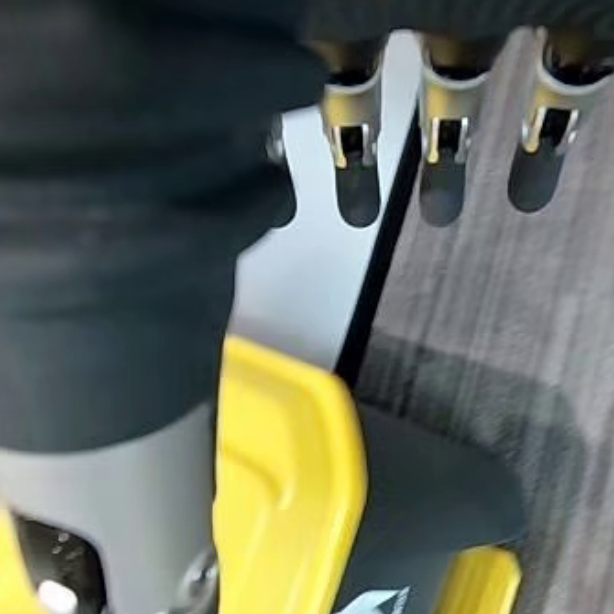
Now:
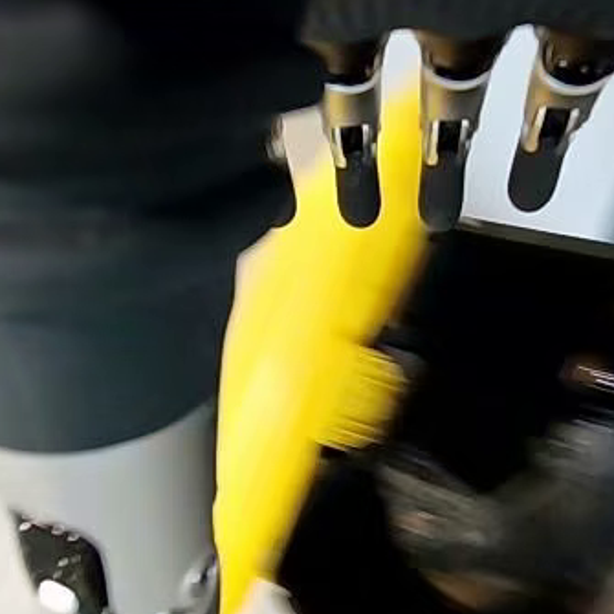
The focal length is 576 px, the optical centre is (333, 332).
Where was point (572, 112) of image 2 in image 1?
on the gripper
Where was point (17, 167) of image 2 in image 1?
on the gripper
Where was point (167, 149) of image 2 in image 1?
on the gripper
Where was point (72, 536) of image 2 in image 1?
on the gripper
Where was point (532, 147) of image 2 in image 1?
on the gripper
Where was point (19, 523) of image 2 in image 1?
on the gripper
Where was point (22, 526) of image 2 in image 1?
on the gripper
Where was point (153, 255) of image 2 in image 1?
on the gripper
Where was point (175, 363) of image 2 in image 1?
on the gripper
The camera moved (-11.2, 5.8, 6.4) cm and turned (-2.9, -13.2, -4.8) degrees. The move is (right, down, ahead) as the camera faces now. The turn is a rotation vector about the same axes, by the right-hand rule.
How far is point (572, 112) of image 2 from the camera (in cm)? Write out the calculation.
Same point in image 1: it moves with the camera, so can't triangulate
Depth ≈ 14.0 cm
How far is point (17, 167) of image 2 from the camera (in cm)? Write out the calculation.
Same point in image 1: it moves with the camera, so can't triangulate
Depth ≈ 4.5 cm
